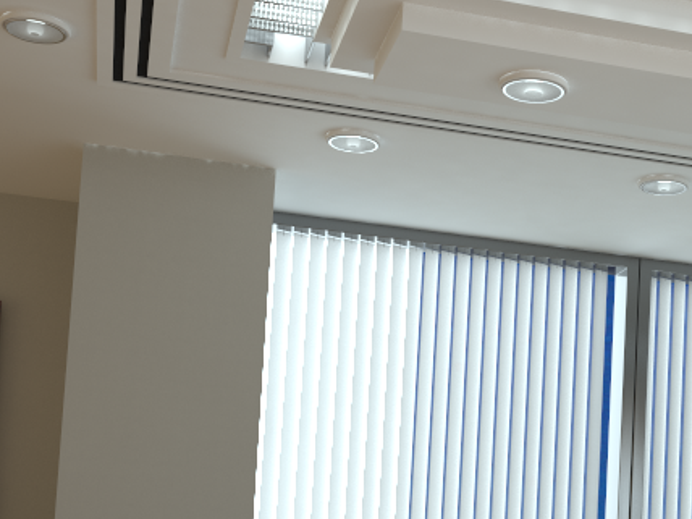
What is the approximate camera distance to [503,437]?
7.07 metres

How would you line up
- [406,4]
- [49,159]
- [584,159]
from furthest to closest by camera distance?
[49,159] > [584,159] > [406,4]

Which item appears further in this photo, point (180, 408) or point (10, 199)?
point (10, 199)

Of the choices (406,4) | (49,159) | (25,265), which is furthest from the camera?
(25,265)

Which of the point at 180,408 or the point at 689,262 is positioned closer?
the point at 180,408

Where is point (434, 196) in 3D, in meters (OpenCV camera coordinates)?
(0.40, -0.28, 6.58)

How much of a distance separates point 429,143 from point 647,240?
161 centimetres

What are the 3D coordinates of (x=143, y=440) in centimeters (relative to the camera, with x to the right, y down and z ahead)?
(-84, 75, 602)

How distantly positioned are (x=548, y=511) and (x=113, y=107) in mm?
2880

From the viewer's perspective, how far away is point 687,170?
5878mm

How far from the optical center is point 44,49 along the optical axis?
5.31 meters

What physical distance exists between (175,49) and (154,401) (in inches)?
62.4

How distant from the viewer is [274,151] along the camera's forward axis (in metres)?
6.16

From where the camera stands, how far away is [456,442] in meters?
7.03

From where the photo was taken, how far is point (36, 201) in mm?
7132

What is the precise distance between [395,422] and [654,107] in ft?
8.86

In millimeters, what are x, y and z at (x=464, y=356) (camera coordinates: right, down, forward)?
(588, 477, 7148)

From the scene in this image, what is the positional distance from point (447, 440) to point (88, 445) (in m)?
1.89

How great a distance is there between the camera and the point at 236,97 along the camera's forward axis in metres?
5.57

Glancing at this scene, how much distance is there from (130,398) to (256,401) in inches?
20.3

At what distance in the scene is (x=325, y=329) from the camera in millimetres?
7038

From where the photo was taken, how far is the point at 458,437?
7038 mm
